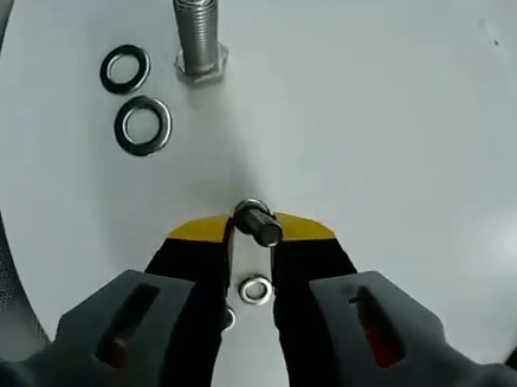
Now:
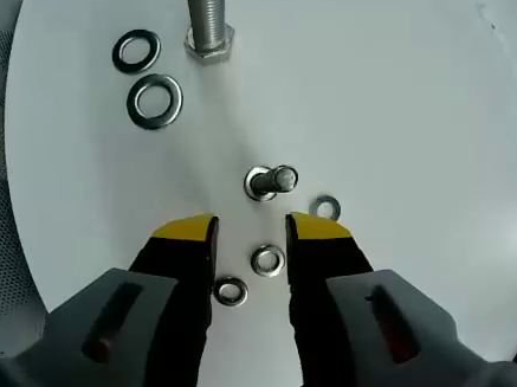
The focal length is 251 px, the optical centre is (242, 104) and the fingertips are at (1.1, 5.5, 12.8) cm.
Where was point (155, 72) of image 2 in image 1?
[144, 94]
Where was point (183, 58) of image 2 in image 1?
[174, 79]
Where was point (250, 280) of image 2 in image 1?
[238, 307]
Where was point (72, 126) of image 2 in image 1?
[60, 146]
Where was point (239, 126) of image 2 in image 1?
[231, 151]
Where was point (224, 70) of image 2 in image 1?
[216, 92]
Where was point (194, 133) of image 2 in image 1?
[183, 160]
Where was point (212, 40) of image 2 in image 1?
[204, 63]
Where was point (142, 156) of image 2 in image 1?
[131, 182]
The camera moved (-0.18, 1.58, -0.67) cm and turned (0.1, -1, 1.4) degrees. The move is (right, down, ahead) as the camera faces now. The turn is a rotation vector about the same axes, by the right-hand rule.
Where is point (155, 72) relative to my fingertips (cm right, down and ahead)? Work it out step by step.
In image 1: (144, 94)
Lens distortion: small
Corrected for the turn = (144, 94) rotated by (-0.1, 1, -1.4) degrees = (149, 97)
Shift in y = 97 − 72 = 25 px
Pixels from centre = 97 − 104 = -7 px
Depth = (focal length × move down − pixels from centre × move ahead) ÷ shift = (251 × 1.58 − (-7) × (-0.67)) ÷ 25 = (396.58 − 4.69) ÷ 25 = 391.89 ÷ 25 = 15.7 cm
Right of the camera ≈ -5.7 cm
Down from the camera ≈ -2.1 cm
Offset = (right, down, depth) − fingertips = (-5.7, -2.1, 15.7) − (1.1, 5.5, 12.8) = (-6.8, -7.6, 2.9) cm
Would closing now pinch that exact spot? no
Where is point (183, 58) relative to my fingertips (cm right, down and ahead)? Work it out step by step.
In image 1: (174, 79)
Lens distortion: small
Corrected for the turn = (174, 79) rotated by (-0.1, 1, -1.4) degrees = (178, 81)
Shift in y = 81 − 58 = 23 px
Pixels from centre = 81 − 104 = -23 px
Depth = (focal length × move down − pixels from centre × move ahead) ÷ shift = (251 × 1.58 − (-23) × (-0.67)) ÷ 23 = (396.58 − 15.41) ÷ 23 = 381.17 ÷ 23 = 16.6 cm
Right of the camera ≈ -4.0 cm
Down from the camera ≈ -3.2 cm
Offset = (right, down, depth) − fingertips = (-4.0, -3.2, 16.6) − (1.1, 5.5, 12.8) = (-5.1, -8.7, 3.8) cm
Would closing now pinch that exact spot? no
